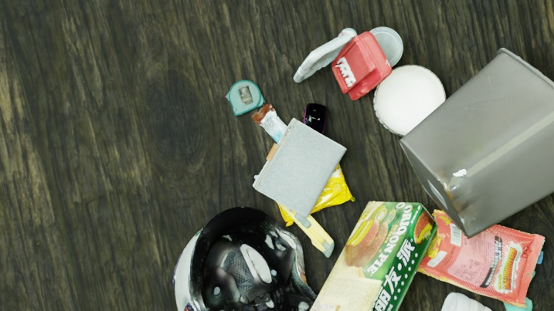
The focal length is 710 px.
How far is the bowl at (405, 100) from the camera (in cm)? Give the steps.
Edge pixels: (379, 122), (435, 74)
Real span: about 12.1 cm
Span in pixels = sqrt((435 - 379)^2 + (122 - 74)^2) = 74 px
Distance = focal length * real span / span in pixels = 710 * 12.1 / 74 = 116.1 cm
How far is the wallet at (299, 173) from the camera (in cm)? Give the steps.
Edge pixels: (320, 133), (279, 204)
Real span: about 13.2 cm
Span in pixels = sqrt((320 - 279)^2 + (204 - 133)^2) = 82 px
Distance = focal length * real span / span in pixels = 710 * 13.2 / 82 = 114.3 cm
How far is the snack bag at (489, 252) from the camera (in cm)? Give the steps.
Edge pixels: (429, 244), (534, 272)
Real span: about 18.0 cm
Span in pixels = sqrt((534 - 429)^2 + (272 - 244)^2) = 109 px
Distance = focal length * real span / span in pixels = 710 * 18.0 / 109 = 117.2 cm
